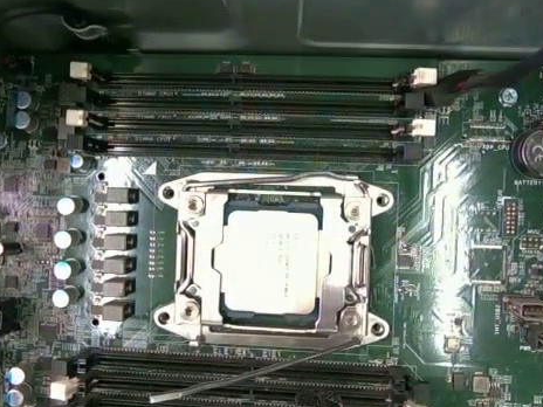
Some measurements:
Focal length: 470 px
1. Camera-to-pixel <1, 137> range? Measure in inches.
8.2 inches
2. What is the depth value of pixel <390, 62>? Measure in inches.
8.0 inches
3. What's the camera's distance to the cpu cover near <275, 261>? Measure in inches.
7.7 inches
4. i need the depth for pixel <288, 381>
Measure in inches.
7.9 inches
